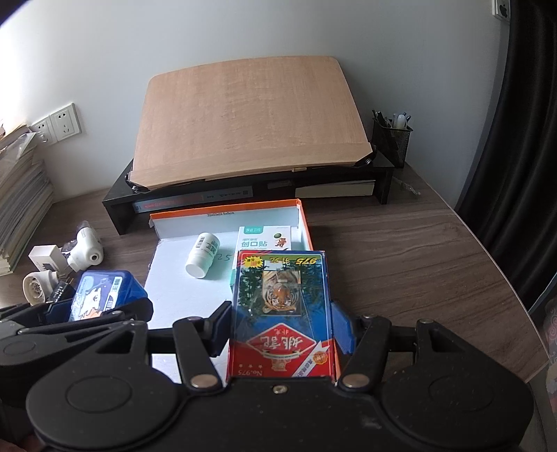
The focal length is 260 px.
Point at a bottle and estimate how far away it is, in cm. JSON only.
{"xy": [204, 256], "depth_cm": 31.3}
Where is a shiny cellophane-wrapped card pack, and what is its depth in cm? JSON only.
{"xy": [282, 313], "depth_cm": 13.0}
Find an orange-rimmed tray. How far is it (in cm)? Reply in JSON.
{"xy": [303, 223], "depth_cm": 32.7}
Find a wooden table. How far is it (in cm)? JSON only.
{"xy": [400, 243], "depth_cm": 35.8}
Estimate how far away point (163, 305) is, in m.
0.293
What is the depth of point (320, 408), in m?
0.048
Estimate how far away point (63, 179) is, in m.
0.505
